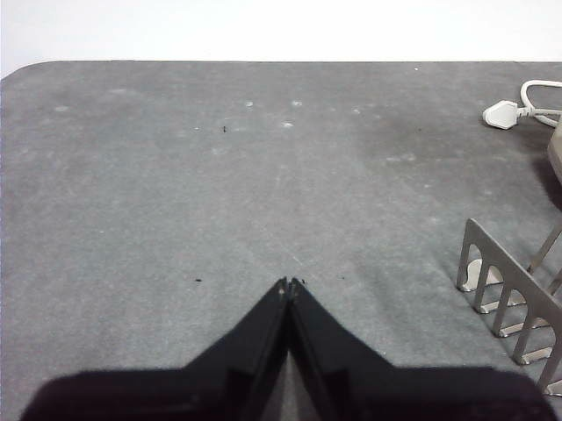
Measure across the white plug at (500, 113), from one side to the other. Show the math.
Physical size ≈ 3.3 cm
Edges: (500, 101), (500, 127)
Size in pixels = 127 − 101 = 26 px
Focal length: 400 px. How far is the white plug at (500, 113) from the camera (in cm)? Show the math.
Depth = focal length × physical size / size in pixels = 400 × 3.3 / 26 = 50.8 cm
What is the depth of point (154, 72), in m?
0.632
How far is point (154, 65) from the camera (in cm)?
66.1
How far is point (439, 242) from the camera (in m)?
0.313
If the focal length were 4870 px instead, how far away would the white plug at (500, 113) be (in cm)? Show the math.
Depth = focal length × physical size / size in pixels = 4870 × 3.3 / 26 = 618.1 cm
